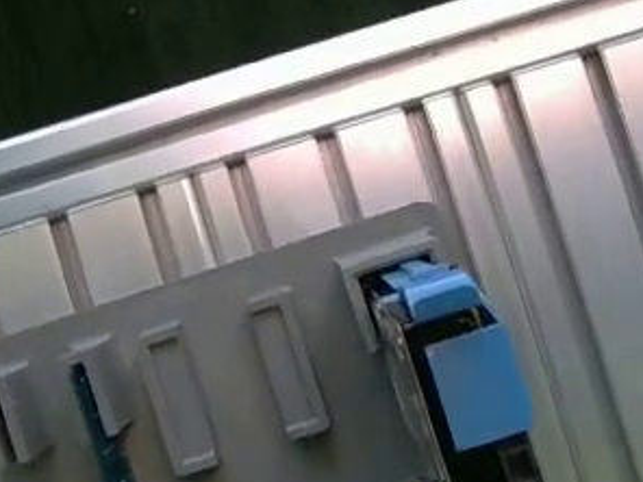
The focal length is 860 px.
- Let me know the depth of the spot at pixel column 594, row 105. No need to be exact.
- Approx. 36 centimetres.
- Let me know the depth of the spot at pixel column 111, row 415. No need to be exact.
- Approx. 34 centimetres.
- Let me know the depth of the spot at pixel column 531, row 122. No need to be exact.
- Approx. 36 centimetres.
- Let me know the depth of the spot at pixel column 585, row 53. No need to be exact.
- Approx. 37 centimetres.
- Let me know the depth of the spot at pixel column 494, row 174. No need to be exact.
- Approx. 36 centimetres.
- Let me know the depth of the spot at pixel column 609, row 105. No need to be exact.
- Approx. 37 centimetres.
